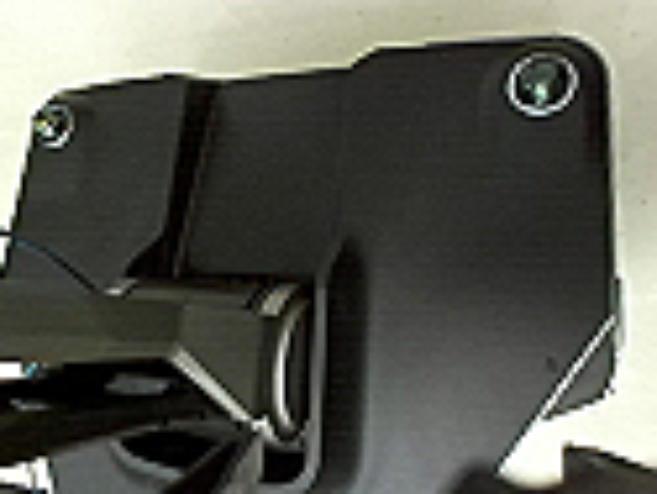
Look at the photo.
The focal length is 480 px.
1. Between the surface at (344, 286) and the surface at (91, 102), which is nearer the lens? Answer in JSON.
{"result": "surface at (344, 286)"}
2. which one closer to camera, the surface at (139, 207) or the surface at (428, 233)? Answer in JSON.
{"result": "surface at (428, 233)"}
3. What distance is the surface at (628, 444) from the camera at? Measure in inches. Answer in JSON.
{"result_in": 22.9}
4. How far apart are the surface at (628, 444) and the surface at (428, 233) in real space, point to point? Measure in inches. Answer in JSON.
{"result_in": 16.8}
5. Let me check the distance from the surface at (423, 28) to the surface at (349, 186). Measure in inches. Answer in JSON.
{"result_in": 16.8}
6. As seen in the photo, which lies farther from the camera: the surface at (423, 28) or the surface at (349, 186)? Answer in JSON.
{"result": "surface at (423, 28)"}
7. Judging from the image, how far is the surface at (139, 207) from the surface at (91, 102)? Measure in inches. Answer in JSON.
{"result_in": 6.3}
